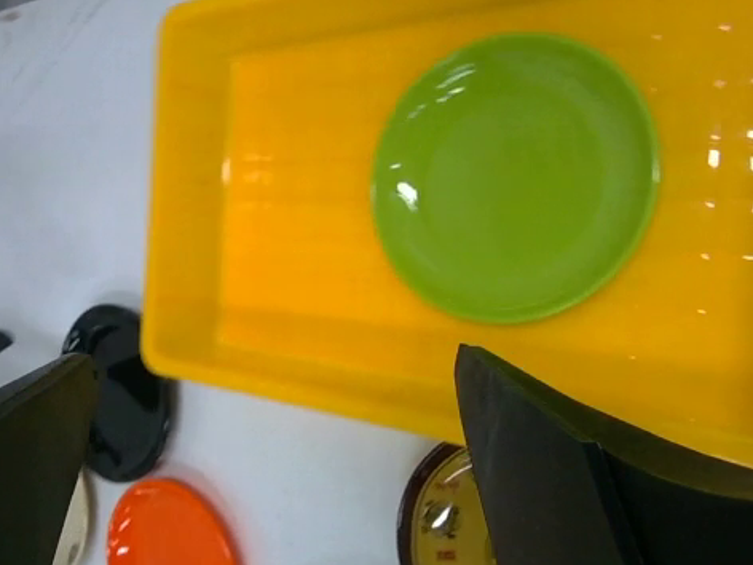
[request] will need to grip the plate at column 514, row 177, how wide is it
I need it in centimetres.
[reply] about 14.7 cm
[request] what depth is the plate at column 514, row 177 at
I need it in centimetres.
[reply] about 33.0 cm
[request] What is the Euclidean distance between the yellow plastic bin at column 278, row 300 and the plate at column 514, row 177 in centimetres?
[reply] about 17.8 cm
